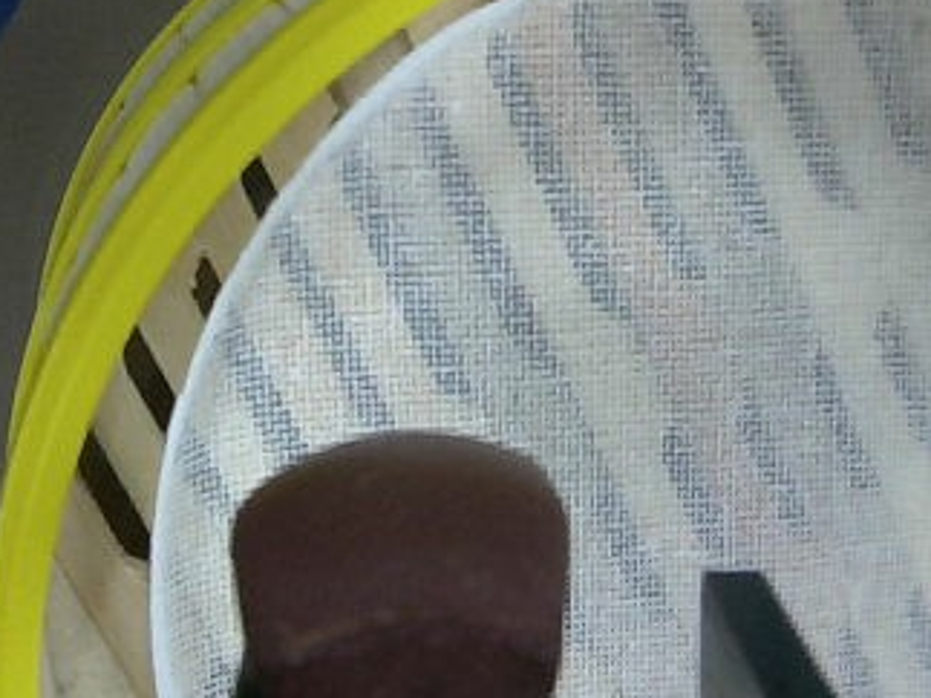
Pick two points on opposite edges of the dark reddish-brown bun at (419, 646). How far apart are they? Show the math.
True size ≈ 2.9 cm
Edge pixels: (243, 646), (560, 646)
Size in pixels = 560 − 243 = 317 px
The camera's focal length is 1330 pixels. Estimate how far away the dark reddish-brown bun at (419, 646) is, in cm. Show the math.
Depth = focal length × true size / size in pixels = 1330 × 2.9 / 317 = 12.2 cm
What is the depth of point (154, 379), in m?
0.198
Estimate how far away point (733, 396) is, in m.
0.224
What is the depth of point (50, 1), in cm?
27.4
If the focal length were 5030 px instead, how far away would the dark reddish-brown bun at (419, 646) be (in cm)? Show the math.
Depth = focal length × true size / size in pixels = 5030 × 2.9 / 317 = 46.0 cm
